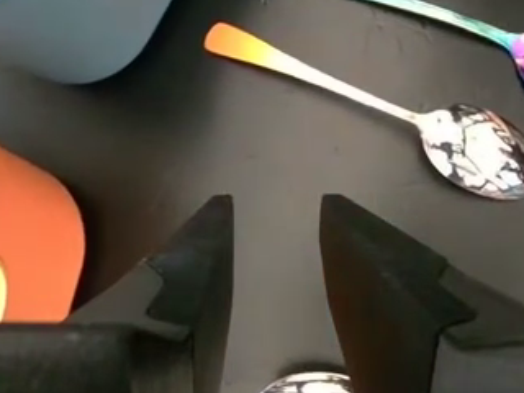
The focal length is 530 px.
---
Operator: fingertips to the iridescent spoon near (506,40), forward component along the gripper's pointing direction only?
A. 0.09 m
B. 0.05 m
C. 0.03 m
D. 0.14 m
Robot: D. 0.14 m
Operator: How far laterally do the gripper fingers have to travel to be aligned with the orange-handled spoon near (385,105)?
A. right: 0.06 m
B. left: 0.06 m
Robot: A. right: 0.06 m
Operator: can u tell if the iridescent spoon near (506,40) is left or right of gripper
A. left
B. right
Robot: B. right
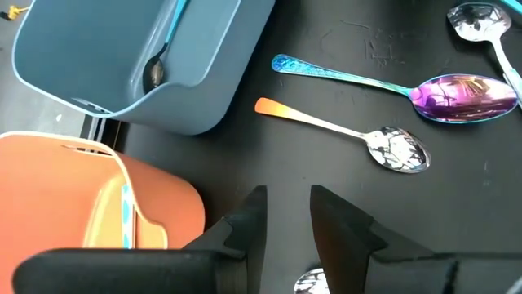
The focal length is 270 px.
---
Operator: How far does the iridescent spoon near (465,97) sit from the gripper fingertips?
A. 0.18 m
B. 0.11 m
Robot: A. 0.18 m
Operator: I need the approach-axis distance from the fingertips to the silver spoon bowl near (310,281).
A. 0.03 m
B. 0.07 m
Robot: B. 0.07 m
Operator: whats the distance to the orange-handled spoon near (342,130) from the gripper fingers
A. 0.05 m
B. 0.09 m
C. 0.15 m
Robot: C. 0.15 m
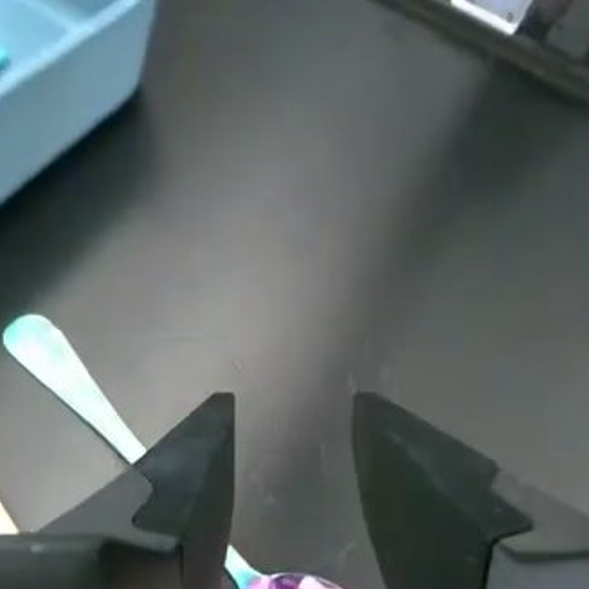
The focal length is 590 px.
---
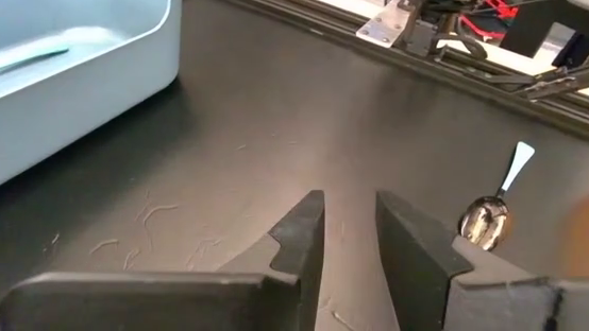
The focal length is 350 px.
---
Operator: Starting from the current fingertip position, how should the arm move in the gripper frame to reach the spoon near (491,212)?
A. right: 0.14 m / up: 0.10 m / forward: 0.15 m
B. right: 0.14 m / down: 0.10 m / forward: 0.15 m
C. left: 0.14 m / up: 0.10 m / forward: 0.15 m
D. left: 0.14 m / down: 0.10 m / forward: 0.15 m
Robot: B. right: 0.14 m / down: 0.10 m / forward: 0.15 m
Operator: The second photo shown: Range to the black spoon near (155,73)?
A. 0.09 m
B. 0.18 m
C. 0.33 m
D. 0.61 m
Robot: C. 0.33 m
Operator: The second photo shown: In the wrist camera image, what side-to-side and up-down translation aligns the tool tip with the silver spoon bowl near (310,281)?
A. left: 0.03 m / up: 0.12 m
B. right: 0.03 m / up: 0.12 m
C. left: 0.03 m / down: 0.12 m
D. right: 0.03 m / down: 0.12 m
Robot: D. right: 0.03 m / down: 0.12 m
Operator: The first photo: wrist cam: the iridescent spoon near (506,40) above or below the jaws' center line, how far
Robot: up: 0.01 m
